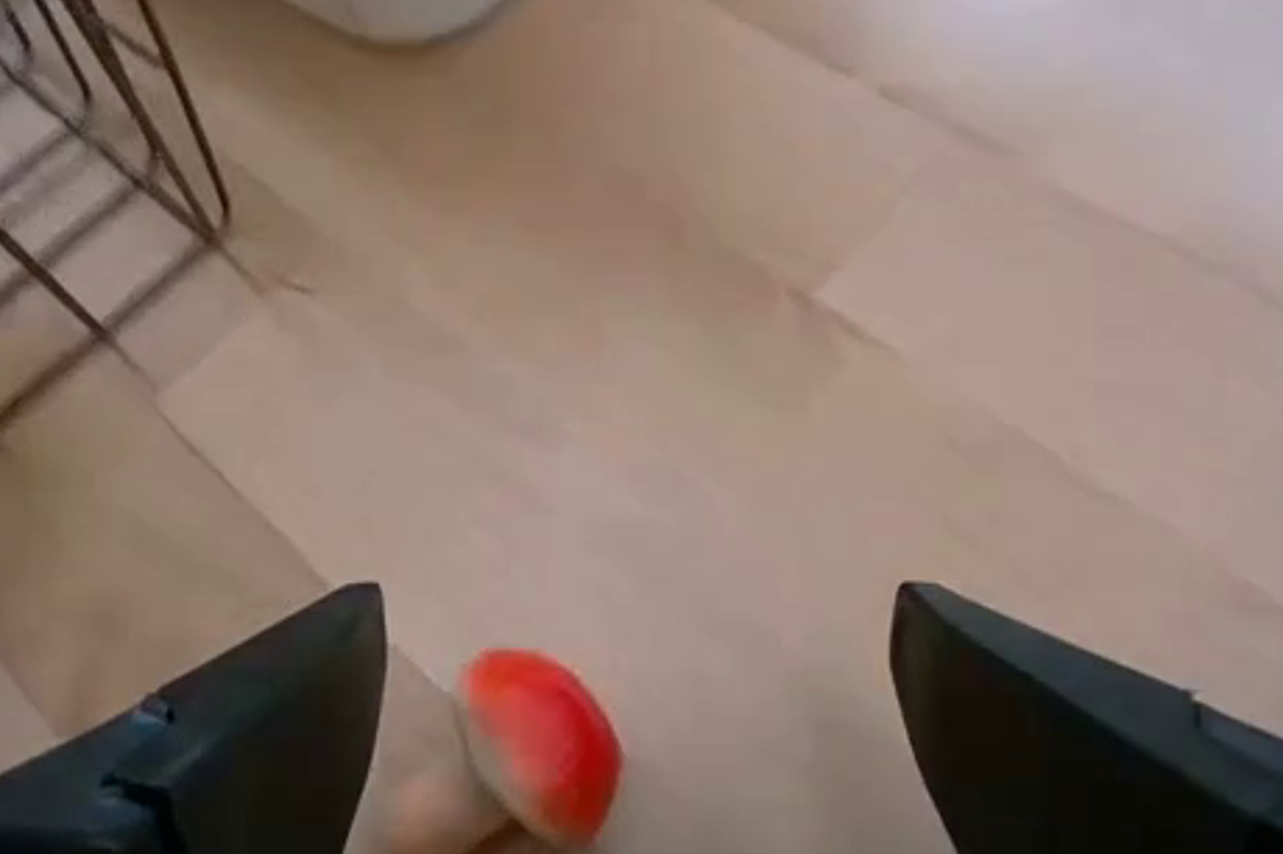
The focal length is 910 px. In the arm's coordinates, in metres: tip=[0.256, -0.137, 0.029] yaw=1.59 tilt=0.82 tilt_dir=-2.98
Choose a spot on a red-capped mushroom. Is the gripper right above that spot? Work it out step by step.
Red-capped mushroom: pixel (509, 754)
Going straight down, the gripper lands at: (660, 700)
Gap right in the picture: about -0.019 m
Gap up in the picture: about -0.012 m
Picture right, in the arm's axes = (cos(yaw), sin(yaw)) = (cos(1.59), sin(1.59)) = (-0.019, 1.000)
Picture up, in the arm's axes = (-sin(yaw), cos(yaw)) = (-1.000, -0.019)
Move = gap right * picture right + gap up * picture up = -0.019 * (-0.019, 1.000) + (-0.012) * (-1.000, -0.019) = (0.012, -0.019) m
Goal = tip + move = (0.256, -0.137) + (0.012, -0.019) = (0.268, -0.156) m
Distance to move = sqrt(0.012^2 + (-0.019)^2) = 0.022 m
Lined up (within 0.02 m)? 0.022 >= 0.02, so no
